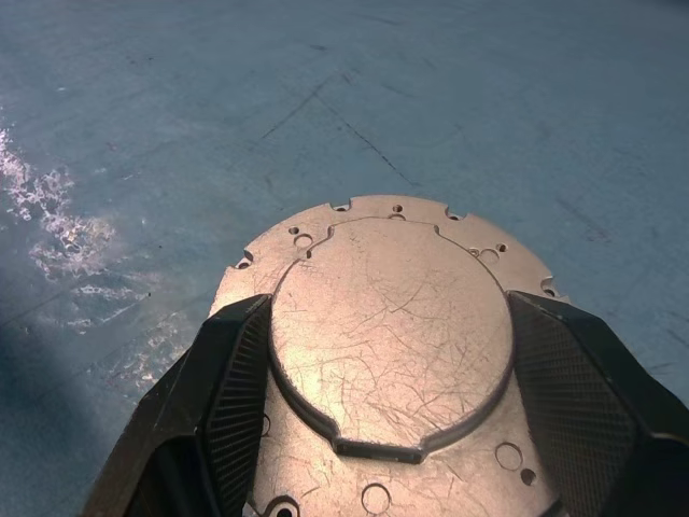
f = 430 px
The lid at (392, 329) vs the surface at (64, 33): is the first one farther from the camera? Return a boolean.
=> False
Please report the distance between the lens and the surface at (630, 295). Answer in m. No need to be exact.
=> 0.16 meters.
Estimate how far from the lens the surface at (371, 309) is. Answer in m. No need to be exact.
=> 0.10 meters.
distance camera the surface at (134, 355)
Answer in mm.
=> 136 millimeters.
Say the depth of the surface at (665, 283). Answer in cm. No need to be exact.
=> 16 centimeters.
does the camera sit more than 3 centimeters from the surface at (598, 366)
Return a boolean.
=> True
